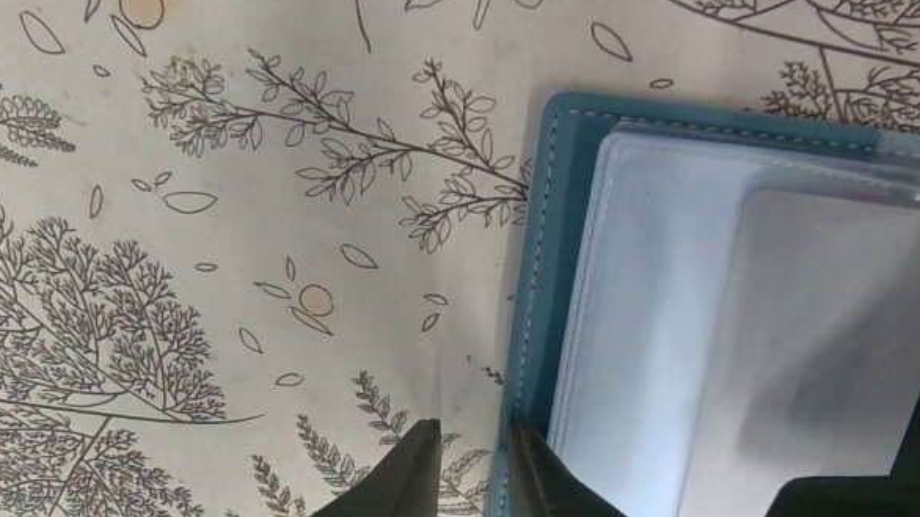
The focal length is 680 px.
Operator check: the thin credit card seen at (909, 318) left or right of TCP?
right
